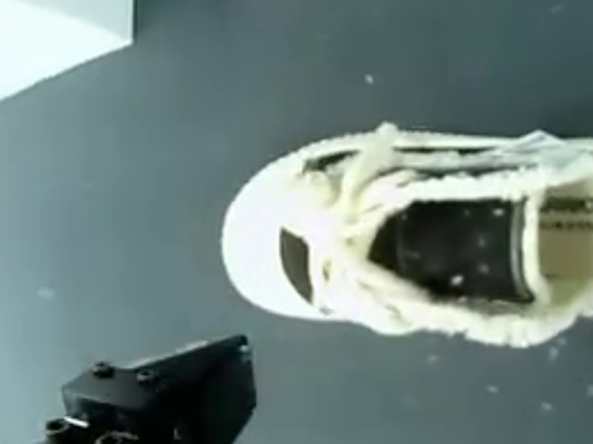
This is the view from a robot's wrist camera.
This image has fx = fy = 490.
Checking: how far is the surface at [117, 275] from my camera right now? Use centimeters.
Approximately 35.2 cm.

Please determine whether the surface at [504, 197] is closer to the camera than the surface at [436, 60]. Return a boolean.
True

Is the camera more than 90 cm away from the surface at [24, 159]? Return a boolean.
False

